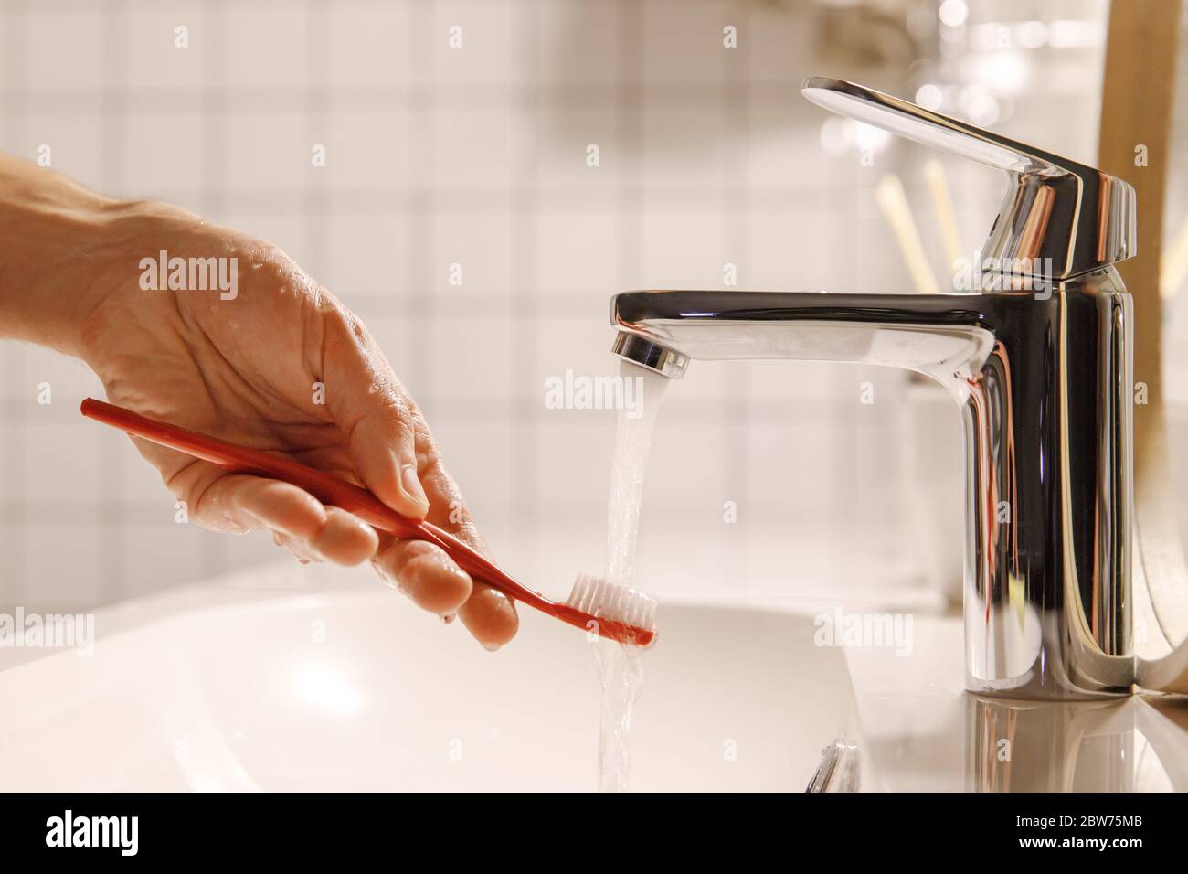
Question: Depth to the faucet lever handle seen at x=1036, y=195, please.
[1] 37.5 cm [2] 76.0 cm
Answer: [1]

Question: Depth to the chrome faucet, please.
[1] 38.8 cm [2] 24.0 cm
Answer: [1]

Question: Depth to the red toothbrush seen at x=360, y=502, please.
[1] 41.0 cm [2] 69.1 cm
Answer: [1]

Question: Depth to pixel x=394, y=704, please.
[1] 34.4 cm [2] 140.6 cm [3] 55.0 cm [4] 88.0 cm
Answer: [3]

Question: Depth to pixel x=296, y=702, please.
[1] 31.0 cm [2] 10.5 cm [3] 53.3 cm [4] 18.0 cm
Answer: [3]

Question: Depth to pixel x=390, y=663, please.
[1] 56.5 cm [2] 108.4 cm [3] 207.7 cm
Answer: [1]

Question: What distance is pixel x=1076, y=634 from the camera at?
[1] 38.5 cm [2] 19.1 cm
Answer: [1]

